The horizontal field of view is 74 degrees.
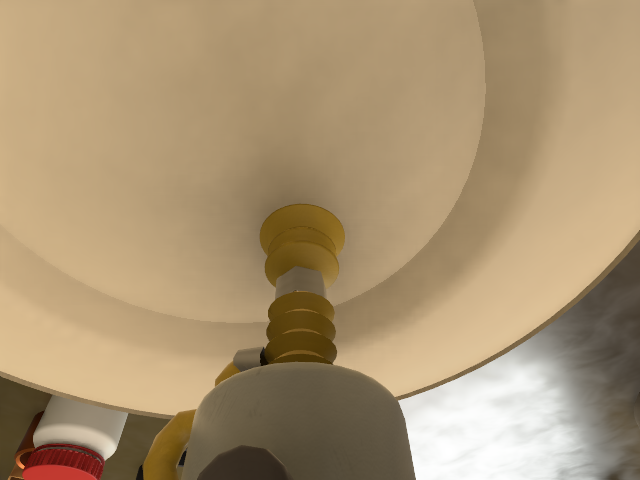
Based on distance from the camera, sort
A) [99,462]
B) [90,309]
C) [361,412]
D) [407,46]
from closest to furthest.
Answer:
[361,412]
[407,46]
[90,309]
[99,462]

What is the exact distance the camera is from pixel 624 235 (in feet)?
0.360

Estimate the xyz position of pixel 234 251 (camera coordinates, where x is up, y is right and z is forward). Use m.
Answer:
(-0.003, -0.026, 0.128)

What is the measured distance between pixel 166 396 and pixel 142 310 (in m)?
0.037

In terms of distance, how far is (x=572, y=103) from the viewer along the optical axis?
0.090m

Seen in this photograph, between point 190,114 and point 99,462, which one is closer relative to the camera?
point 190,114

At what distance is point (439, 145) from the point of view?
0.350ft

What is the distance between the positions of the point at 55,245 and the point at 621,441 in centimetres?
91.5

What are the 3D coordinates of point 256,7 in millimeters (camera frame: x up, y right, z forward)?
(47, -13, 86)

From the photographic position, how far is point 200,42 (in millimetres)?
90

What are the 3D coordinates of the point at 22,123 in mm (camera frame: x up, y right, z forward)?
(28, -70, 101)

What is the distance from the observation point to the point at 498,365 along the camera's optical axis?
0.573 meters

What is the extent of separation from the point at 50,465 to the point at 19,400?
0.273m

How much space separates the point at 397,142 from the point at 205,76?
4.8cm

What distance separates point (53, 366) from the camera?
0.143m

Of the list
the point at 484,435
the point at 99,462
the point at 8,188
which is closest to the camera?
the point at 8,188

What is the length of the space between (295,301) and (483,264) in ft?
0.185

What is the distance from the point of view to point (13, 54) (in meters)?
0.091

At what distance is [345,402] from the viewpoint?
0.066 meters

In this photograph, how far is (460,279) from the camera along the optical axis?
12.4 centimetres

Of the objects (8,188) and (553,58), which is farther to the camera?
(8,188)

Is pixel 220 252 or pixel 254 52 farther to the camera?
pixel 220 252

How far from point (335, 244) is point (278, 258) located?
0.020m
